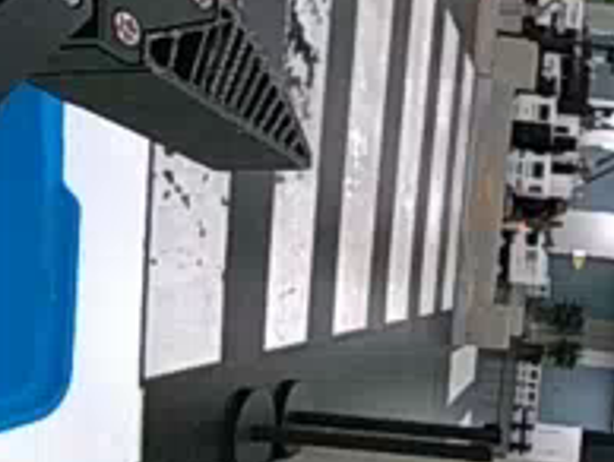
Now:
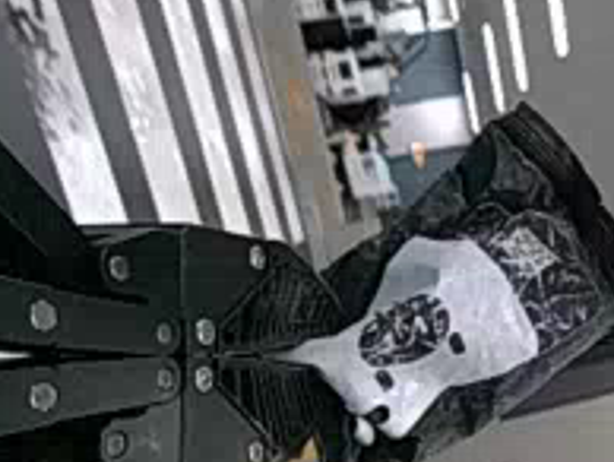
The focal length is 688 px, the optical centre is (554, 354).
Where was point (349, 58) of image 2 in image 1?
[545, 160]
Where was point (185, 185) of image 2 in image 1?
[369, 240]
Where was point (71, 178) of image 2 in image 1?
[281, 216]
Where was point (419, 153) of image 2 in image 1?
[580, 258]
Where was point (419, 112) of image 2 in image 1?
[592, 221]
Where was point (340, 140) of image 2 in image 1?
[513, 228]
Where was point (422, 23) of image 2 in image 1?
out of view
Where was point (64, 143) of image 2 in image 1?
[287, 187]
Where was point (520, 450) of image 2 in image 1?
out of view
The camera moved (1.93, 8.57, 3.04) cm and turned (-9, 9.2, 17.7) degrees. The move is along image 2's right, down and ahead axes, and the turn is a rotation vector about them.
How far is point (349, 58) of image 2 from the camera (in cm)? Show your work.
Same point in image 1: (545, 160)
Lens distortion: small
With the camera's turn undone = (545, 160) rotated by (9, -9.2, -17.7) degrees = (349, 63)
Shift in y = 63 − 58 = 5 px, too small to triangulate
Estimated depth ≈ 843.3 cm
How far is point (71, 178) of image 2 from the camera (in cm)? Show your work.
Same point in image 1: (281, 216)
Lens distortion: too large to triangulate
Estimated depth ≈ 219.0 cm
